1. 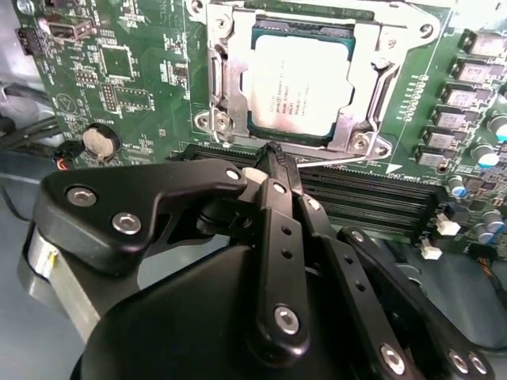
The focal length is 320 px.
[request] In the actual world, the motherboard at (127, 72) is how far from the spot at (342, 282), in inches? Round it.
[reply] 6 in
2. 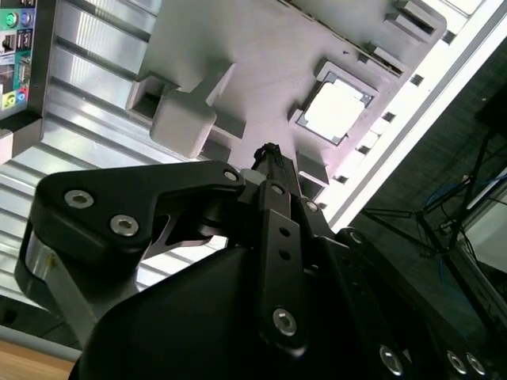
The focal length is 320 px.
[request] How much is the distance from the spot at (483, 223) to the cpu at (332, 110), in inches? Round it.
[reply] 48 in
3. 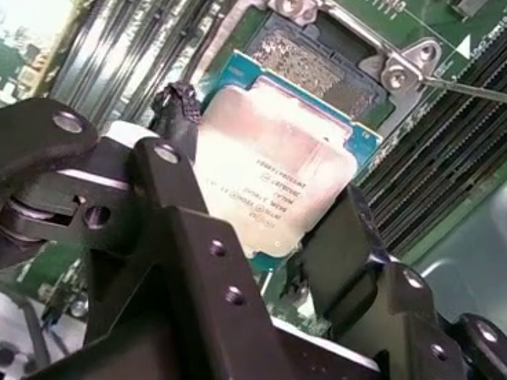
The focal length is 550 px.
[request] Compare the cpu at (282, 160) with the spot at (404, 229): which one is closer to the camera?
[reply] The cpu at (282, 160)
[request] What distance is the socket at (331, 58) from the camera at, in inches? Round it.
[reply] 8 in
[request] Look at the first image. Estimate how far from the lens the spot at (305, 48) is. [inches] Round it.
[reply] 5 in
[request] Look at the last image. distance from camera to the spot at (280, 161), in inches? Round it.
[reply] 6 in
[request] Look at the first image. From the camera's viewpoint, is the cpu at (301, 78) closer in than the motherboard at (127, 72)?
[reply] Yes
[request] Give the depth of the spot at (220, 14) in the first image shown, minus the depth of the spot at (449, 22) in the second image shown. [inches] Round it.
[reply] -5 in
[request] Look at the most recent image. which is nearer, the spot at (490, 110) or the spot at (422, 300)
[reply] The spot at (422, 300)
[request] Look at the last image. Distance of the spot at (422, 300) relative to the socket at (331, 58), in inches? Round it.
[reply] 4 in
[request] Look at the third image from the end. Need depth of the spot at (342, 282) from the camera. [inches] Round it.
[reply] 3 in
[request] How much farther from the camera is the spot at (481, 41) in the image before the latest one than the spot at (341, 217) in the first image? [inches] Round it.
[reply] 3 in
